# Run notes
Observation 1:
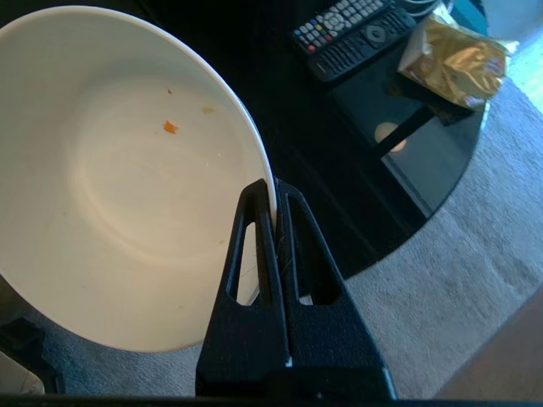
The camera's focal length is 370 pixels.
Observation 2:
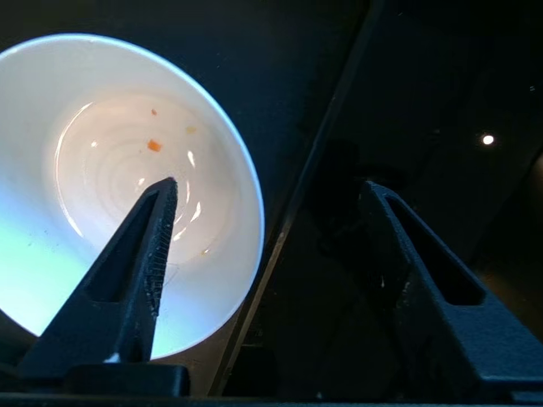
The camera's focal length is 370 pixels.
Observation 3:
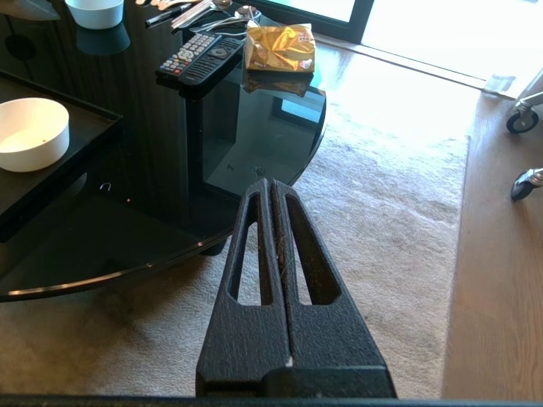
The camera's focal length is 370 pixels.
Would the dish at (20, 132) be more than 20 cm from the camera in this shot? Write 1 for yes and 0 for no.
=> 1
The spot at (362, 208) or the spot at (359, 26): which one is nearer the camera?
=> the spot at (362, 208)
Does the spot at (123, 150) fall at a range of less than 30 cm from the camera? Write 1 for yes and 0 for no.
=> 0
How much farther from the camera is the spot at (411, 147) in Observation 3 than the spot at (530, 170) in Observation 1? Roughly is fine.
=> 21 cm
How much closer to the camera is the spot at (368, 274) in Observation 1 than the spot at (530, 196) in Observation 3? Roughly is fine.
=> 34 cm
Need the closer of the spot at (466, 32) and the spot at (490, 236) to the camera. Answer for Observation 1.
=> the spot at (466, 32)
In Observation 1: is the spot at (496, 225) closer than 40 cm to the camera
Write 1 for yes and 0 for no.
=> 0
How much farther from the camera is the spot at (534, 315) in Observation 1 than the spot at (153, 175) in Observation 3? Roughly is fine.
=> 52 cm
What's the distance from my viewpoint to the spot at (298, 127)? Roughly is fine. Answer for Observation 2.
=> around 16 cm
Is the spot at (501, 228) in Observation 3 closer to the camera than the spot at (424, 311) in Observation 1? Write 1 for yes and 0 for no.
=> 0
